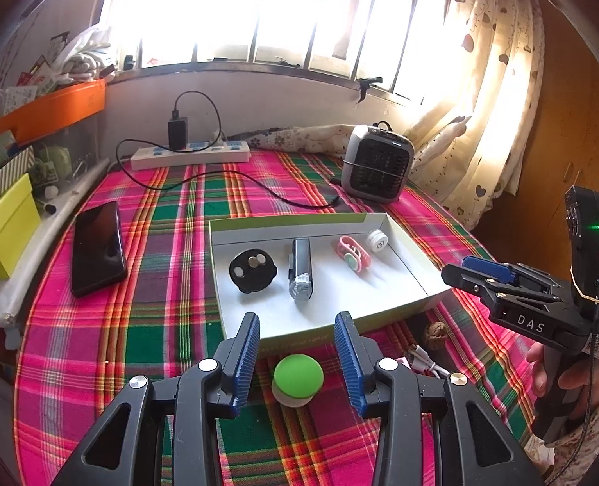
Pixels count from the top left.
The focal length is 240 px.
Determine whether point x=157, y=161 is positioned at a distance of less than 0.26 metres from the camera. no
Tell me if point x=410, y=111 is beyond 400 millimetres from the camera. yes
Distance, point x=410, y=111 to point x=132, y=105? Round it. 79 centimetres
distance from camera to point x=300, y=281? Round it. 21 centimetres
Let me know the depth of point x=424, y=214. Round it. 45 centimetres
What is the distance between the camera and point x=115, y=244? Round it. 22 centimetres
